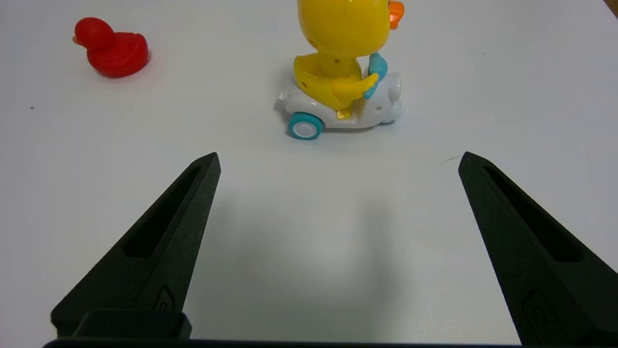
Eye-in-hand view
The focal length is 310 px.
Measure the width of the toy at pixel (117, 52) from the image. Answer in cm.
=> 3.7 cm
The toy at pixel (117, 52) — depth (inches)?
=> 10.4 in
